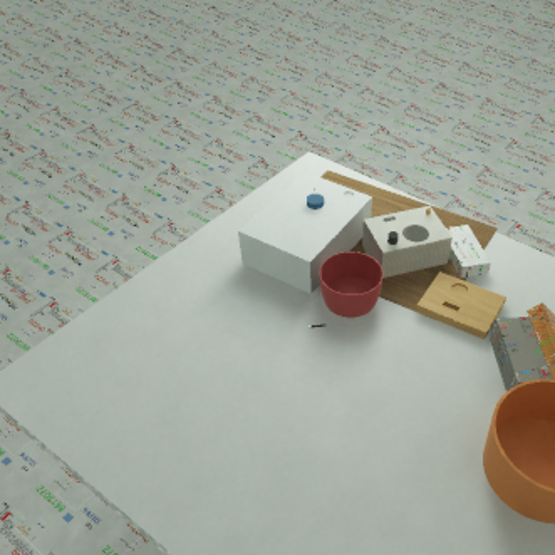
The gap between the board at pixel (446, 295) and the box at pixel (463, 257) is 1.9 centimetres.
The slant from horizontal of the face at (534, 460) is 0°.
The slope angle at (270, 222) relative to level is 0°.
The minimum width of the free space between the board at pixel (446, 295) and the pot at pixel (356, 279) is 6.3 centimetres.
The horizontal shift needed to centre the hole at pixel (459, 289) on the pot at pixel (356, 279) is 18.3 centimetres.
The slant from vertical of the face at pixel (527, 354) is 90°.
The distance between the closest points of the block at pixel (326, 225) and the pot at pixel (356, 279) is 1.1 centimetres.
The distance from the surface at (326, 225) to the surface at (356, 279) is 10.5 centimetres.
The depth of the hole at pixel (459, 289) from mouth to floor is 0.4 centimetres.
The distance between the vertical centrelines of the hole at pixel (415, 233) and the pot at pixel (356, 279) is 15.1 centimetres.
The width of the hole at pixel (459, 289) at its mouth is 2.9 centimetres.
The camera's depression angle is 43°.
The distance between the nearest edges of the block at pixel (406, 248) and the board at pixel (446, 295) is 3.0 centimetres.
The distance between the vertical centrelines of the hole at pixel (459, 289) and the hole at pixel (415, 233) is 11.6 centimetres.
